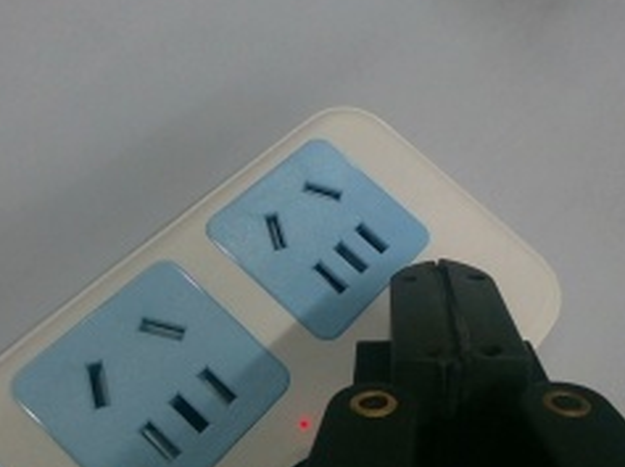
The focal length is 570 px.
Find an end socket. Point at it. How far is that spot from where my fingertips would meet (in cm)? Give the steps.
Where the fingertips would meet: pixel (437, 307), depth ~ 11.2 cm
End socket: pixel (317, 236), depth ~ 11.5 cm
Forward = object depth - fingertip depth = 11.5 - 11.2 = 0.3 cm
Right of the fingertips ~ -2.4 cm
Down from the fingertips ~ -1.4 cm
Distance = sqrt(forward**2 + right**2 + down**2) = sqrt(0.3**2 + (-2.4)**2 + (-1.4)**2) = 2.8 cm
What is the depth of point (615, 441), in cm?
6.5
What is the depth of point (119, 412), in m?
0.095
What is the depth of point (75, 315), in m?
0.099
